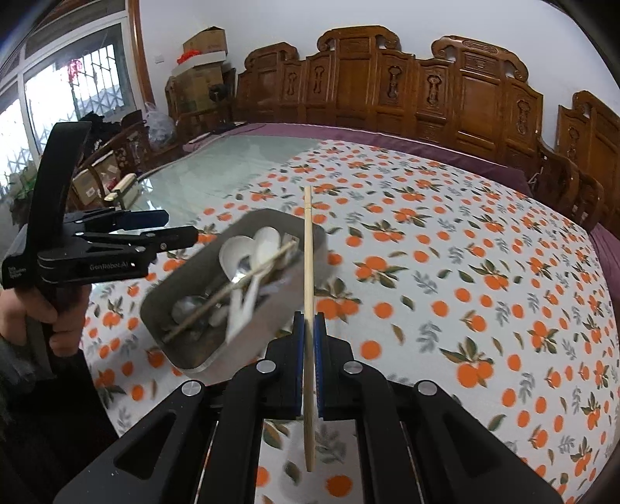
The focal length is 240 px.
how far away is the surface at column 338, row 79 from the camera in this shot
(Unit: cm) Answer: 110.8 centimetres.
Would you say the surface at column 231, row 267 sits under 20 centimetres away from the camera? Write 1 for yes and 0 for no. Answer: 0
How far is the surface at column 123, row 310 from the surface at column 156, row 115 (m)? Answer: Just about 1.929 metres.
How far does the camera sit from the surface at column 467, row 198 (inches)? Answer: About 15.6 inches from the camera.
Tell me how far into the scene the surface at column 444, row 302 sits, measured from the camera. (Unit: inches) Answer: 9.5 inches or so.
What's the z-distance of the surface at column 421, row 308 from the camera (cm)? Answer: Estimated at 24.0 centimetres.
